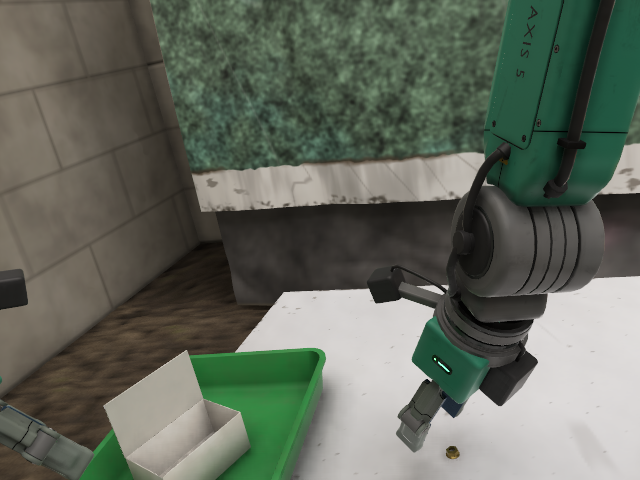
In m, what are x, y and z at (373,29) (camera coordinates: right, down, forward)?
(0.094, -0.372, 1.026)

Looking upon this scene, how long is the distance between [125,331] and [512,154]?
1.287 metres

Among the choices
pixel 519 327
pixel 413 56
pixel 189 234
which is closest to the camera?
pixel 519 327

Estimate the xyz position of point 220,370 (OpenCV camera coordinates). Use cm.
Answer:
(-12.3, 16.1, 71.7)

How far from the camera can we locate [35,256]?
136.5 cm

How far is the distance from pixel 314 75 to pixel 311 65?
0.75 inches

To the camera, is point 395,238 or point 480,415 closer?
point 480,415

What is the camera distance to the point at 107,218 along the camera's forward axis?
159.4 cm

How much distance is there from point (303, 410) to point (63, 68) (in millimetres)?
1270

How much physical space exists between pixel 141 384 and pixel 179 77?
0.814 meters

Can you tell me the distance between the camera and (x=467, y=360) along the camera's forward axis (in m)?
0.411

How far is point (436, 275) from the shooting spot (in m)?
1.163

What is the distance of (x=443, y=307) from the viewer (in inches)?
17.11

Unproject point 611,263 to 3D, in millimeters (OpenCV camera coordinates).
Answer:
(510, 41, 1017)

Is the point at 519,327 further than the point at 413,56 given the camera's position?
No

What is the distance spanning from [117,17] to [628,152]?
142.0 cm

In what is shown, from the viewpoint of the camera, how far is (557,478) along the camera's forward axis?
487mm

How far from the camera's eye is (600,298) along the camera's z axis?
0.740 m

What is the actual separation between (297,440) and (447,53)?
0.709 metres

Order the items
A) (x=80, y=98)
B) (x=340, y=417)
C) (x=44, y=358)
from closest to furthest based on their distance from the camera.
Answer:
1. (x=340, y=417)
2. (x=44, y=358)
3. (x=80, y=98)

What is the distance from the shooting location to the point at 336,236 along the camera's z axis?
1.243 m

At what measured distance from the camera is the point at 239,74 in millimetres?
1167

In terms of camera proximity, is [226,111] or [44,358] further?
[44,358]
